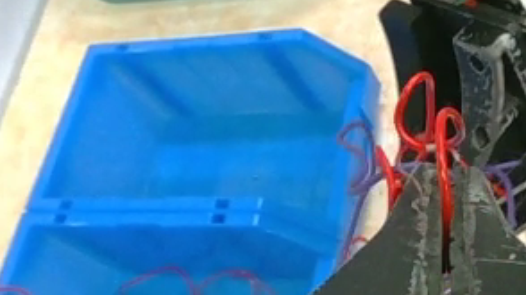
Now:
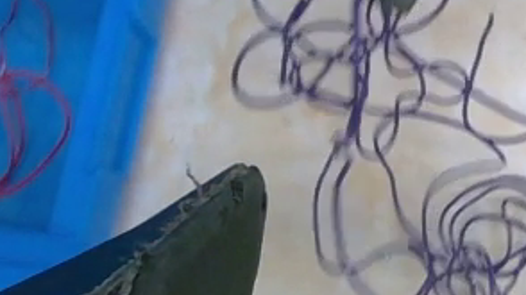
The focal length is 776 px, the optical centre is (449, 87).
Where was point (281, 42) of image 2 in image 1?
out of view
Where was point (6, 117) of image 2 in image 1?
out of view
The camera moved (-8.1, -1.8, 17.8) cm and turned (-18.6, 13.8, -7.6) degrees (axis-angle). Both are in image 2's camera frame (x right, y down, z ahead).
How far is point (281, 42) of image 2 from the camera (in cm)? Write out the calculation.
Same point in image 1: out of view, so can't triangulate
Depth ≈ 40.0 cm
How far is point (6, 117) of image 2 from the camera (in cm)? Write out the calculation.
Same point in image 1: out of view, so can't triangulate
Depth ≈ 38.6 cm
